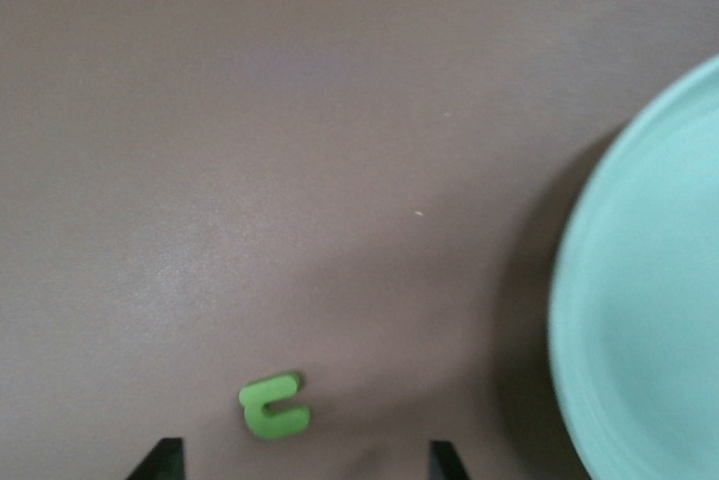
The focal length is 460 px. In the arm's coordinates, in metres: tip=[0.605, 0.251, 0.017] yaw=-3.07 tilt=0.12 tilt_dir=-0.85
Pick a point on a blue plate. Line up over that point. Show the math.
Blue plate: pixel (636, 286)
Spot straight below the gripper: (318, 431)
Gap right in the image: about 0.120 m
Gap up in the image: about 0.059 m
Image right, in the arm's axes = (cos(yaw), sin(yaw)) = (cos(-3.07), sin(-3.07)) = (-0.997, -0.072)
Image up, in the arm's axes = (-sin(yaw), cos(yaw)) = (0.072, -0.997)
Move = gap right * image right + gap up * image up = 0.120 * (-0.997, -0.072) + 0.059 * (0.072, -0.997) = (-0.115, -0.067) m
New position = tip + move = (0.605, 0.251) + (-0.115, -0.067) = (0.490, 0.184) m
Distance to move = sqrt((-0.115)^2 + (-0.067)^2) = 0.133 m
Already lined up (within 0.02 m)? 0.133 >= 0.02, so no
